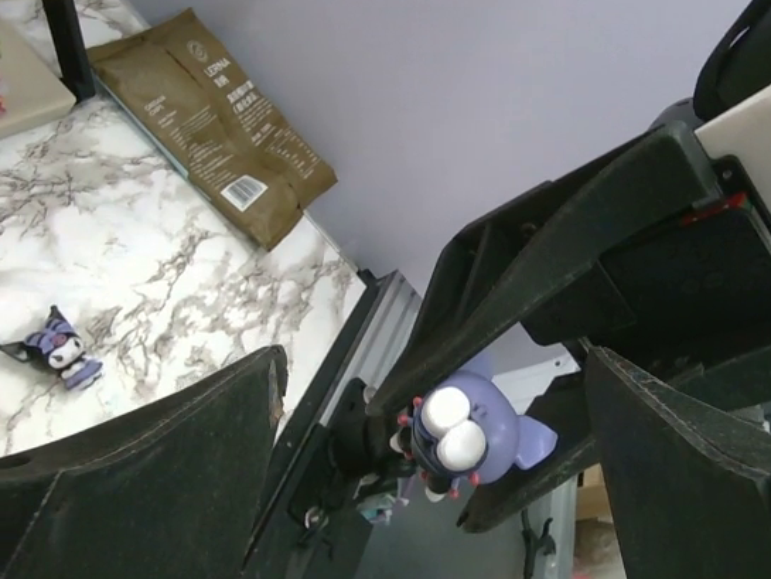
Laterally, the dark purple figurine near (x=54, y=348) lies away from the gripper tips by 0.31m to the left.
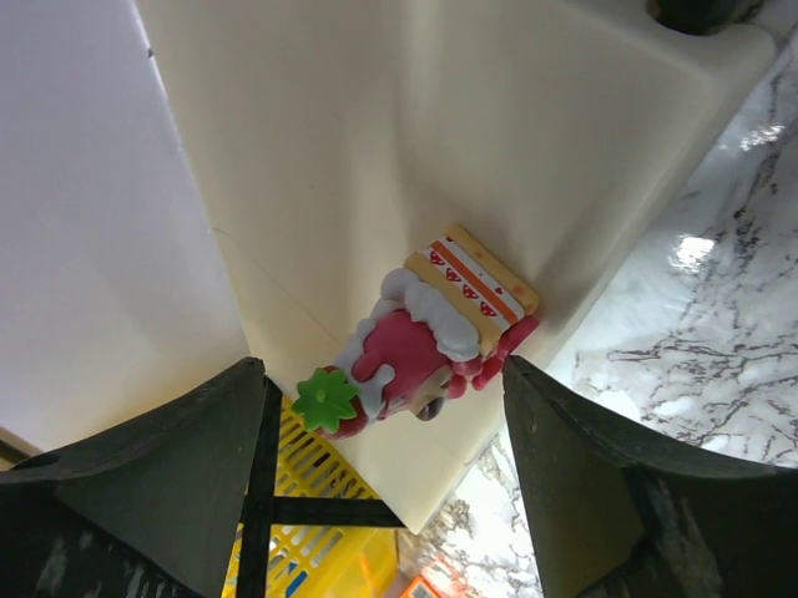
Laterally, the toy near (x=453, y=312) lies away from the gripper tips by 0.02m to the right.
